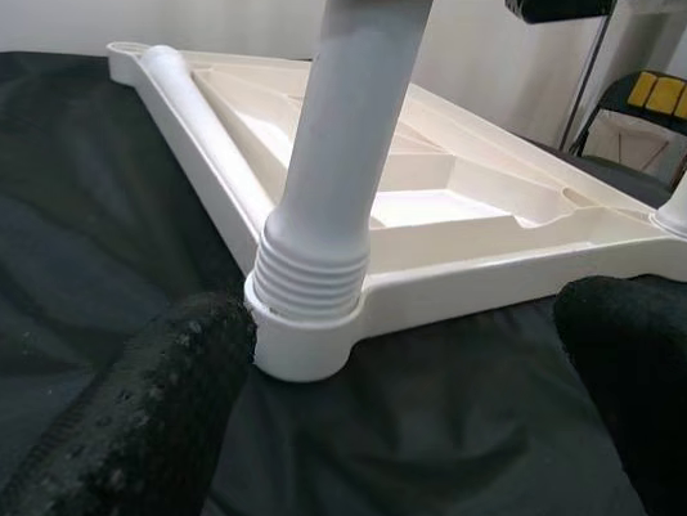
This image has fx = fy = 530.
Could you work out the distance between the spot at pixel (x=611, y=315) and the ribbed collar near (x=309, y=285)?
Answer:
5.7 inches or so.
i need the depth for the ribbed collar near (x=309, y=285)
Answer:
Around 8.4 inches.
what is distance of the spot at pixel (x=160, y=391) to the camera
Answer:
Looks like 2.6 inches.
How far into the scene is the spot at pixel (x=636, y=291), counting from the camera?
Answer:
Somewhere near 3.3 inches.
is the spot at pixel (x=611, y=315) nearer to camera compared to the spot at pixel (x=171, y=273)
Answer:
yes
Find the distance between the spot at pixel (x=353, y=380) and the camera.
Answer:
Around 9.9 inches.
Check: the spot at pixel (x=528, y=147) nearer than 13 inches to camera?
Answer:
no
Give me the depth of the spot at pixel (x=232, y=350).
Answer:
Somewhere near 3.5 inches.
